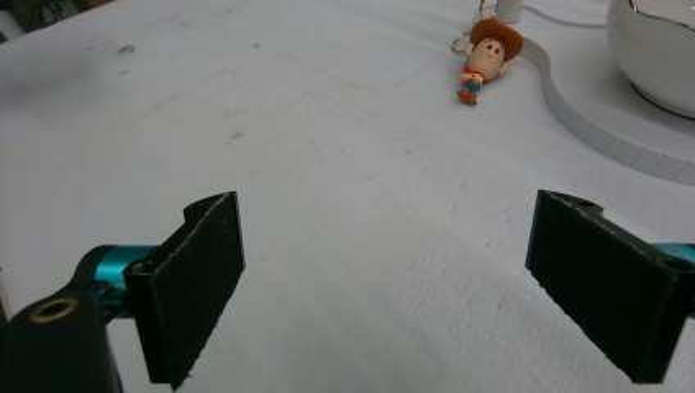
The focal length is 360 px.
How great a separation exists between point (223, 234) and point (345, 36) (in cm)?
30.9

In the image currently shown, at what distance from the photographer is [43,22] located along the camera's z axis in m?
1.814

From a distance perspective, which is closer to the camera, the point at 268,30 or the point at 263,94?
the point at 263,94

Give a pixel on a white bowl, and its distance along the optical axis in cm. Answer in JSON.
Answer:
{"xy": [656, 45], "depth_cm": 18.5}

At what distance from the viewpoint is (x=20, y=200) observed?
9.73 inches

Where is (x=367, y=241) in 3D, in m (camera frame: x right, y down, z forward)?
(0.011, 0.024, 0.191)

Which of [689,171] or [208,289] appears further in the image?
[689,171]

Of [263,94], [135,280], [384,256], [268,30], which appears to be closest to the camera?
[135,280]

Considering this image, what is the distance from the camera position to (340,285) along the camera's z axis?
175mm

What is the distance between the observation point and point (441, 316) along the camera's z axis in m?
0.160

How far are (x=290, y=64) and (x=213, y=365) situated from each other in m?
0.259

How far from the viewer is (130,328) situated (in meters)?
0.174

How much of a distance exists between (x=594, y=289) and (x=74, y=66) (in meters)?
0.491

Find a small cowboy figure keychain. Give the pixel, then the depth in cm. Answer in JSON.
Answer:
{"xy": [484, 58], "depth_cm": 26.1}

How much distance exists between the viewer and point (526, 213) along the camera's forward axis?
191 millimetres

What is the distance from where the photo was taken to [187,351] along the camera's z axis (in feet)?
0.236

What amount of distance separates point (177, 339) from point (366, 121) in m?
0.211

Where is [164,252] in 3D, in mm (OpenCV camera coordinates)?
(-36, 11, 70)

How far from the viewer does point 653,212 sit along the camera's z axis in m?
0.182
